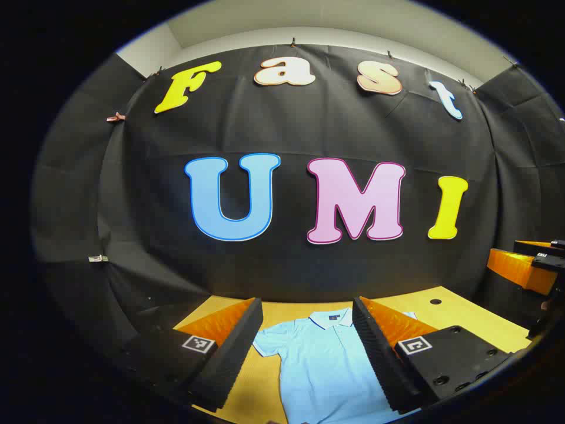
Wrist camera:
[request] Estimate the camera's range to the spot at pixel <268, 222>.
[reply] In camera coordinates, the spot at pixel <268, 222> has a depth of 594 millimeters.
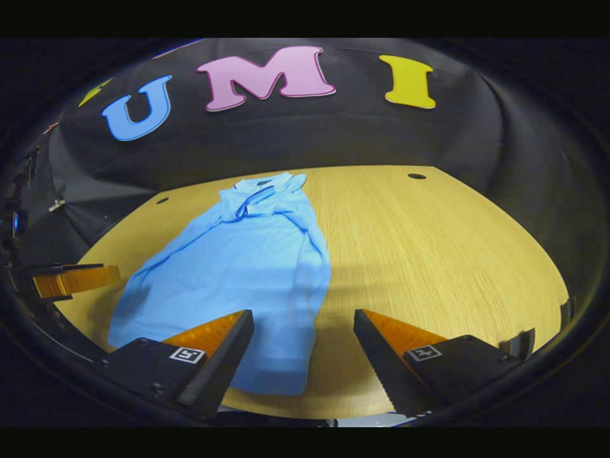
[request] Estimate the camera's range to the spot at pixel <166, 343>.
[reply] In camera coordinates, the spot at pixel <166, 343> has a depth of 61 millimeters.
